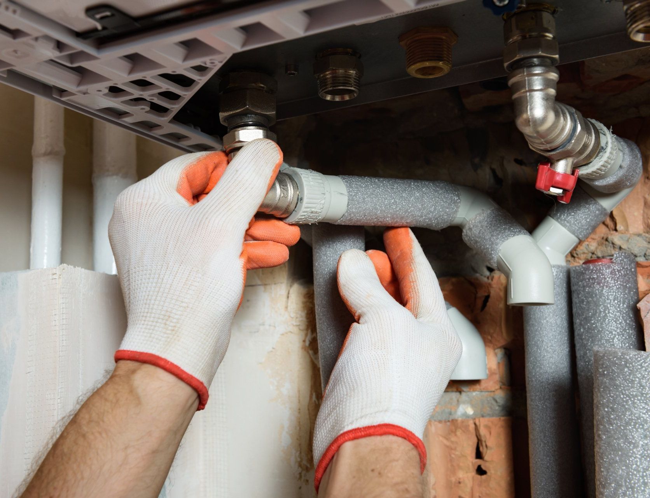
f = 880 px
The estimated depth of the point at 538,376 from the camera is 74.7 centimetres.
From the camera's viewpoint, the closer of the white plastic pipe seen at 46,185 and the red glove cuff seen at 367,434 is the red glove cuff.
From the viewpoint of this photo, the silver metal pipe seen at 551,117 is 64.3 centimetres away.
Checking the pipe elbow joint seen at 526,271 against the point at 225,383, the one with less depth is the pipe elbow joint seen at 526,271.
